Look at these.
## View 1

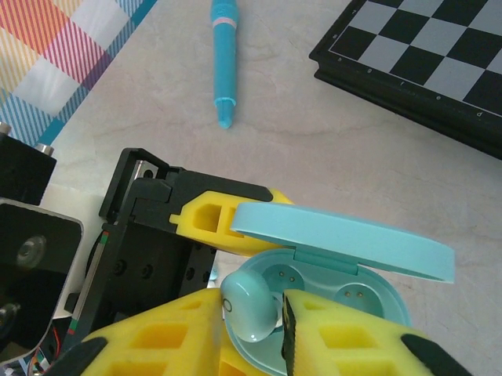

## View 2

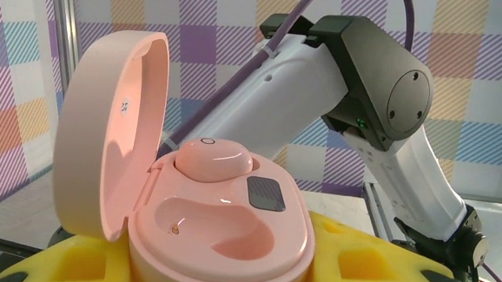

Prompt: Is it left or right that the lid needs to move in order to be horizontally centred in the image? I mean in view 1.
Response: left

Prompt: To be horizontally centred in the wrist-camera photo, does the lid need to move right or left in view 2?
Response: right

